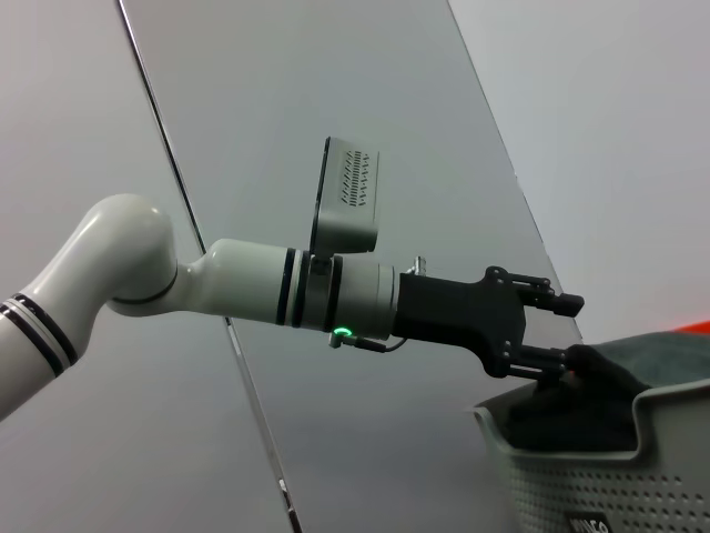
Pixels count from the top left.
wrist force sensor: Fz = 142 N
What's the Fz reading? 142 N
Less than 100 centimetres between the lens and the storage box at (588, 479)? Yes.
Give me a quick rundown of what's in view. A white robot arm with black bands reaches in from the left, with a black two-finger gripper and a boxy grey device mounted near its wrist. The gripper is at the edge of a grey perforated container holding dark fabric, with a bit of orange-red behind it. The background is plain light grey panels.
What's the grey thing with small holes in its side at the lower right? It's a plastic basket with cloth in it.
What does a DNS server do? It translates domain names into IP addresses so computers can find each other on a network.
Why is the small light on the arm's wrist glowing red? It isn't red, the glowing light on the wrist is green.
